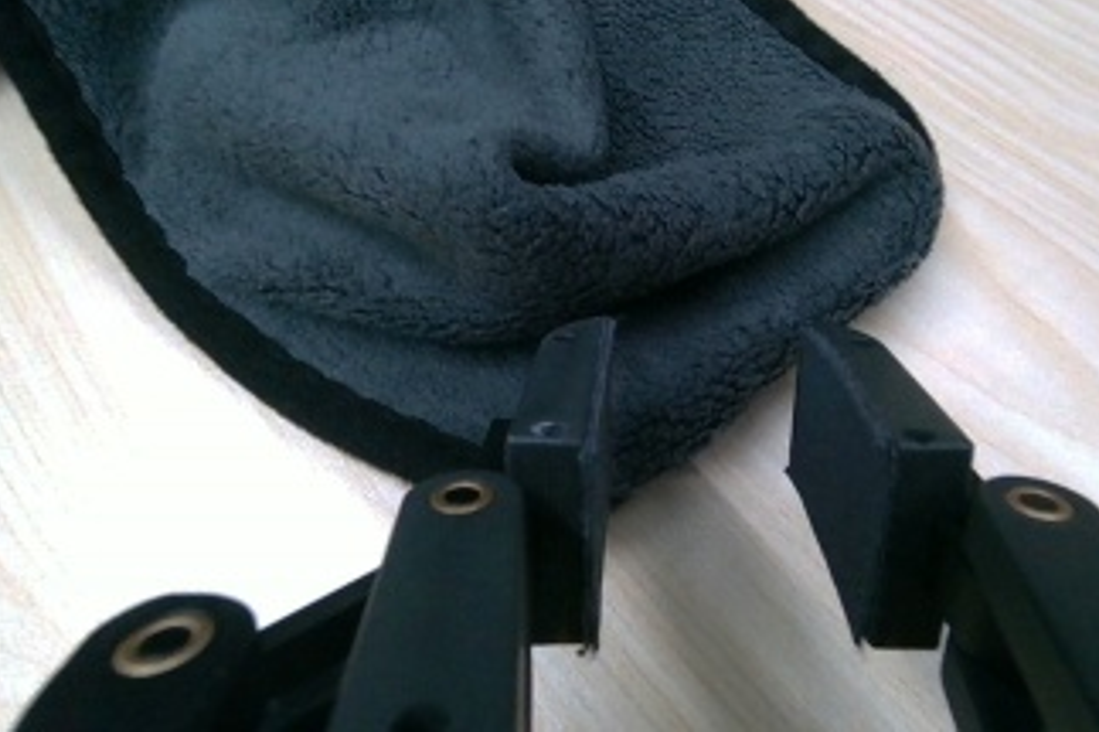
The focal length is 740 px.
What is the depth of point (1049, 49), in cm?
18.2
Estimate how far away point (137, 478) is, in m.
0.13
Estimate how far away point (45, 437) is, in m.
0.14
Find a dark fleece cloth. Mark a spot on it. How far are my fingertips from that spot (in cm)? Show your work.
Where the fingertips would meet: at (690, 366), depth ≈ 11.2 cm
Dark fleece cloth: at (433, 134), depth ≈ 10.0 cm
Ahead = object depth - fingertip depth = 10.0 - 11.2 = -1.2 cm
Right of the fingertips ≈ -3.6 cm
Down from the fingertips ≈ -3.2 cm
Total distance = √(ahead² + right² + down²) = √((-1.2)² + (-3.6)² + (-3.2)²) = 5.0 cm
